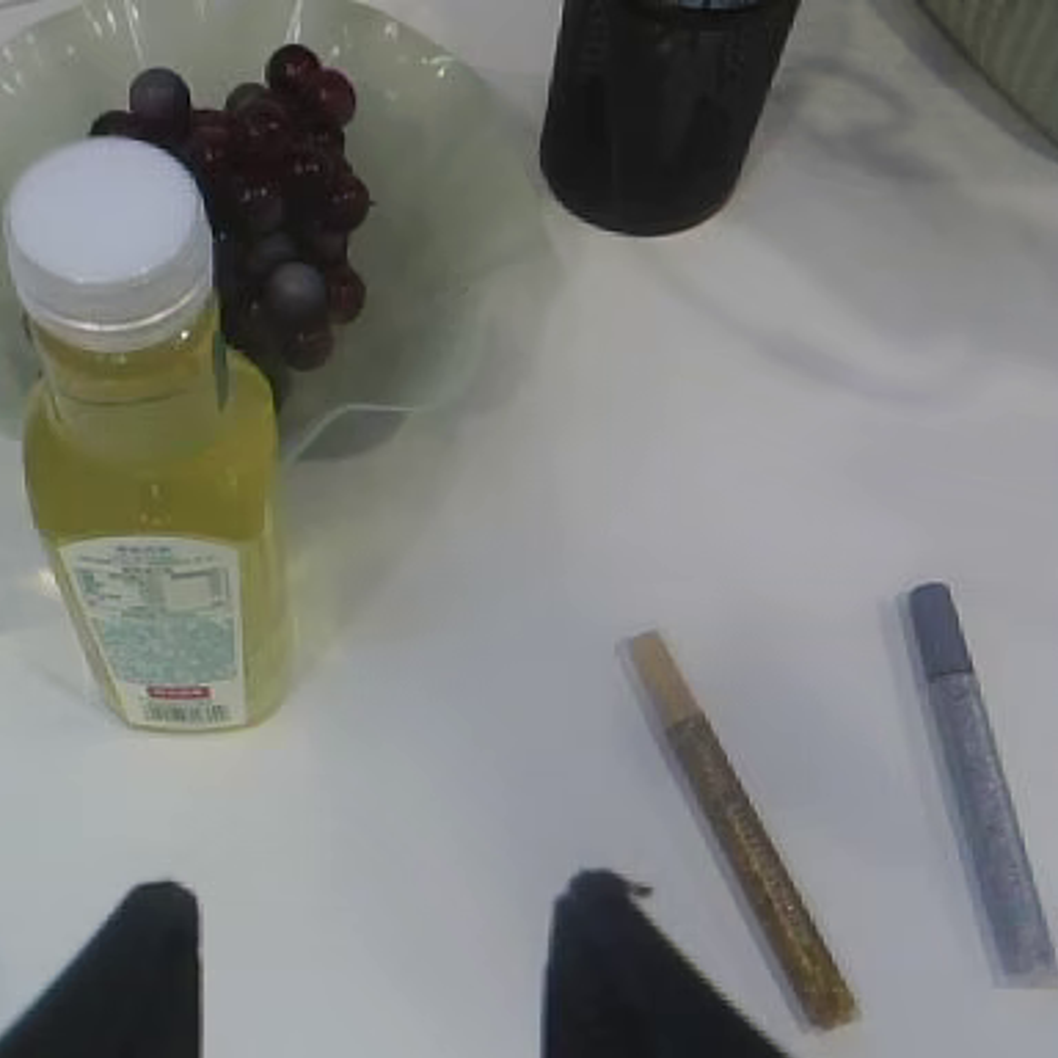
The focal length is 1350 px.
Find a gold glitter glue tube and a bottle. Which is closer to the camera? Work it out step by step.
Gold glitter glue tube: at (723, 800), depth ≈ 41.4 cm
Bottle: at (147, 433), depth ≈ 30.2 cm
Comparison: 30.2 < 41.4
Answer: bottle
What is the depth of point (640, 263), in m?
0.522
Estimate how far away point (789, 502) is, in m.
0.474
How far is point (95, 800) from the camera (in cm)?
42.3
